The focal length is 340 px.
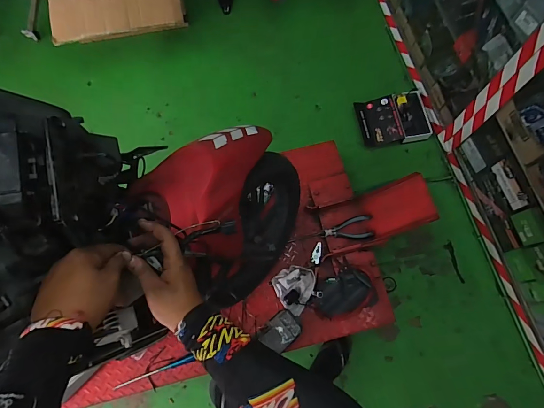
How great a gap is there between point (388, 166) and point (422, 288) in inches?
20.69

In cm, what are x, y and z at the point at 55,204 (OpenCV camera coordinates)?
(-21.5, 0.0, 33.9)

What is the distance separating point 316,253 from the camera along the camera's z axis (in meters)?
1.201

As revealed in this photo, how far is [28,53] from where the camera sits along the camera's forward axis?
169.4 centimetres

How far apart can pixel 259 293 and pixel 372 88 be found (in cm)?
107.3

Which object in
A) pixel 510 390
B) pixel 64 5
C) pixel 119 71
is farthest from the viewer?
pixel 119 71

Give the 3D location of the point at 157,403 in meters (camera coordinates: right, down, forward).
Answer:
(-0.405, 0.704, 1.199)

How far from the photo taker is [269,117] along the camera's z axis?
5.215 ft

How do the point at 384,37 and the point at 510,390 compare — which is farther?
the point at 384,37

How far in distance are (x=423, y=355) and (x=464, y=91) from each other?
40.15 inches

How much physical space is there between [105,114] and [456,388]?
183.7 centimetres

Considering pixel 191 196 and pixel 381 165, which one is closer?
pixel 191 196

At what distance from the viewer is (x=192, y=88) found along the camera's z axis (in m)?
1.608

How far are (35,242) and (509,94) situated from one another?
1292 millimetres

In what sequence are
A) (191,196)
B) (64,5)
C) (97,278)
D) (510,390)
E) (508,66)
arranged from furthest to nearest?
(64,5), (510,390), (508,66), (191,196), (97,278)

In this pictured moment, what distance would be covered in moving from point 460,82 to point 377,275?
39.37 inches

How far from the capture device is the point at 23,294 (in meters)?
0.373

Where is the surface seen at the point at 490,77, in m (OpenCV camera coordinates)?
(0.752, -0.436, 1.168)

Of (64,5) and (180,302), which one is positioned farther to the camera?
(64,5)

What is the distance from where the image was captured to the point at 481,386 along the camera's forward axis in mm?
1224

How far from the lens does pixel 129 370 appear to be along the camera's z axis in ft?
3.631

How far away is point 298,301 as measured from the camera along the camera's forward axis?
3.727 feet

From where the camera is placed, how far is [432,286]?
4.348ft
